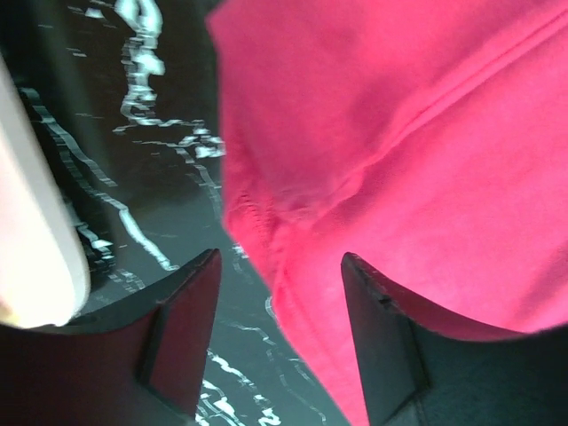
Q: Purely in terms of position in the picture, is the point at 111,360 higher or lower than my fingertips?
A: In the picture, the point at 111,360 appears lower than the fingertips.
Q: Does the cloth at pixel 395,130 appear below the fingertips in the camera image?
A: No.
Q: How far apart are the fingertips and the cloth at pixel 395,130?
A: I'd put it at 7.1 centimetres.
